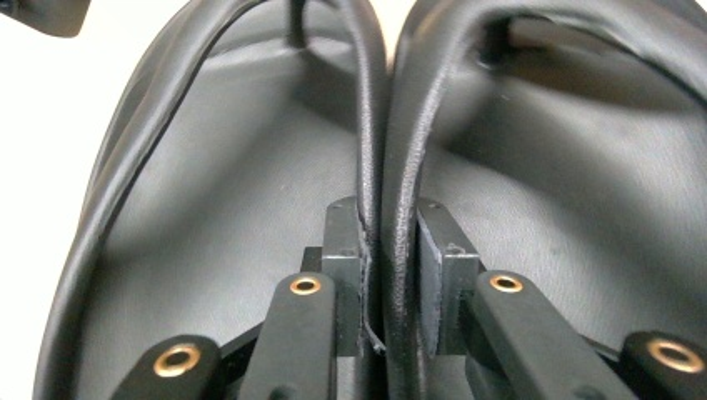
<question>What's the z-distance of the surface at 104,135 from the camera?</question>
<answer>19.7 cm</answer>
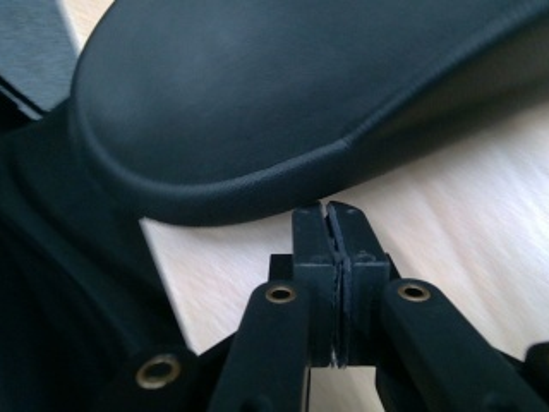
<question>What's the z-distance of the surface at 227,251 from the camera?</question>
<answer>11.8 cm</answer>
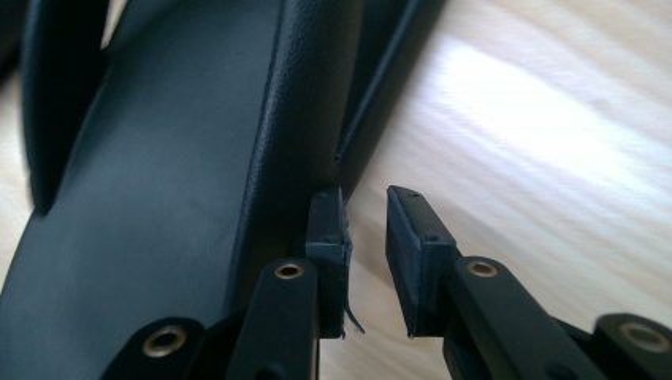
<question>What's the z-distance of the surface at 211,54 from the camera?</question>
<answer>13.1 cm</answer>
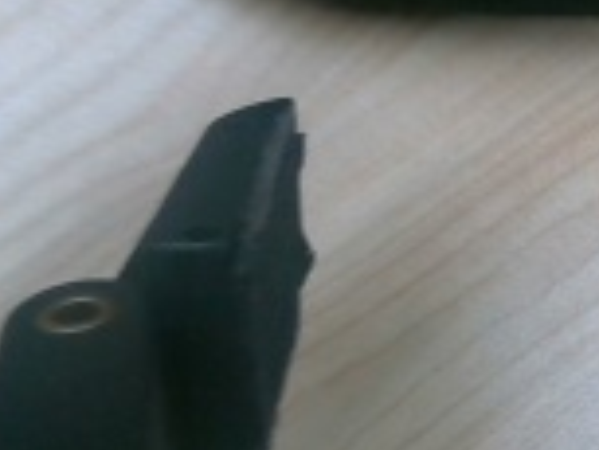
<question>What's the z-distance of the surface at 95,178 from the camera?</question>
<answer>15.6 cm</answer>
